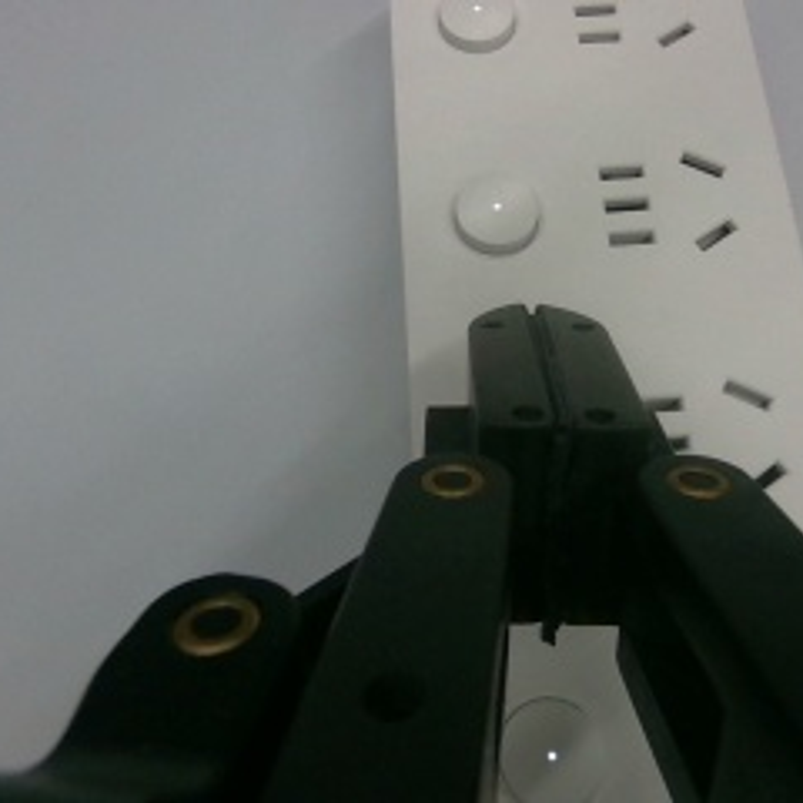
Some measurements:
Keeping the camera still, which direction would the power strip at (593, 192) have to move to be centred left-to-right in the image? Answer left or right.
Left
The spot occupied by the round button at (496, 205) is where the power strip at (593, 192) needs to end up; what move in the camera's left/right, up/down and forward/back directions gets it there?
Left 1.7 centimeters, down 0.3 centimeters, back 0.3 centimeters
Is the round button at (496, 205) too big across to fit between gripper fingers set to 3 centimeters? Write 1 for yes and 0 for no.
0
